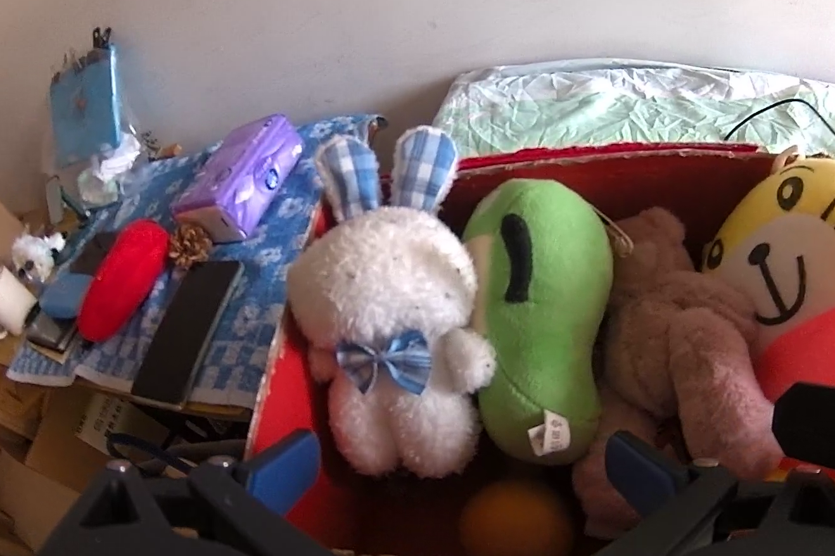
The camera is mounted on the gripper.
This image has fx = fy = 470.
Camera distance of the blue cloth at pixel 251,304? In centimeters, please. Close to 40 centimeters.
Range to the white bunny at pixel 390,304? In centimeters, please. I'd say 17 centimeters.
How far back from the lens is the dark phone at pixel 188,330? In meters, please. I'd say 0.39 meters.
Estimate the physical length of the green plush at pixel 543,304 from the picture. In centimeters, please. Estimated 12 centimeters.
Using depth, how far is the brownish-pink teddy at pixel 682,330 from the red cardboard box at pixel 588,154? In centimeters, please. Approximately 10 centimeters.
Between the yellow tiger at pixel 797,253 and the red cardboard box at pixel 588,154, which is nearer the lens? The yellow tiger is in front.
